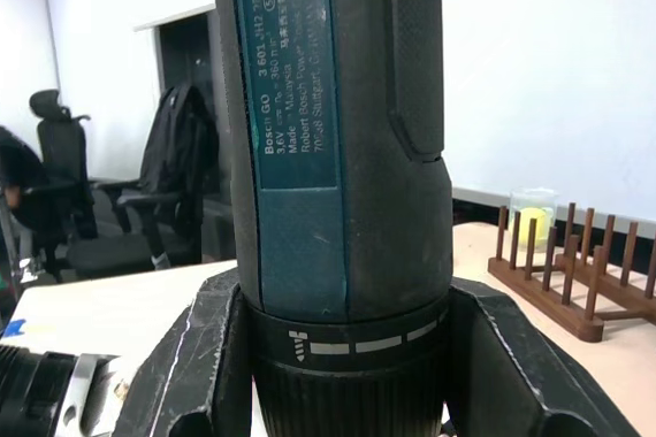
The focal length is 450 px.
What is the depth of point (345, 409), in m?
0.075
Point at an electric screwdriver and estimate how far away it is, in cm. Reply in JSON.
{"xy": [333, 40], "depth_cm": 6.3}
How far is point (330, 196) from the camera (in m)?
0.066
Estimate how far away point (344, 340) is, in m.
0.071
